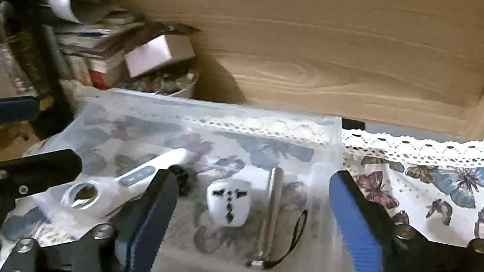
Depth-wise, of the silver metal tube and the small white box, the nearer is the silver metal tube.
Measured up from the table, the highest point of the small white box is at 9.7 cm.
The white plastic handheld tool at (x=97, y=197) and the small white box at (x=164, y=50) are 19.9 cm apart.
